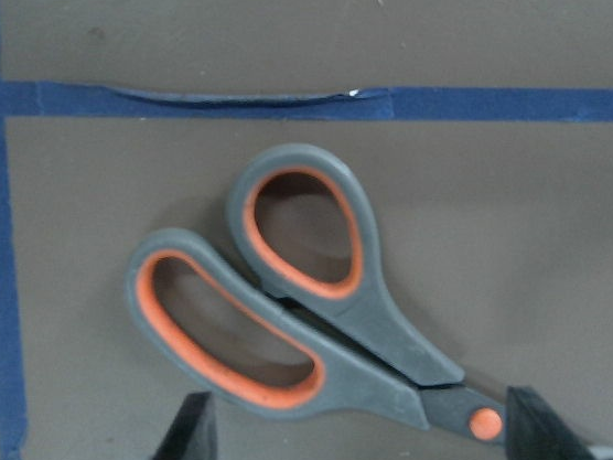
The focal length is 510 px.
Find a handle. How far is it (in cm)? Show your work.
Location: (343, 380)
Opposite edges: (236, 402), (295, 318)
Apparent size = √((295 − 236)² + (402 − 318)²) = 103 px
Actual size ≈ 3.3 cm
Depth = focal length × actual size ÷ apparent size = 510 × 3.3 ÷ 103 = 16.3 cm
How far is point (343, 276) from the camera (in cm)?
16.1
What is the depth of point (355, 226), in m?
0.156
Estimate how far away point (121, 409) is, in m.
0.163
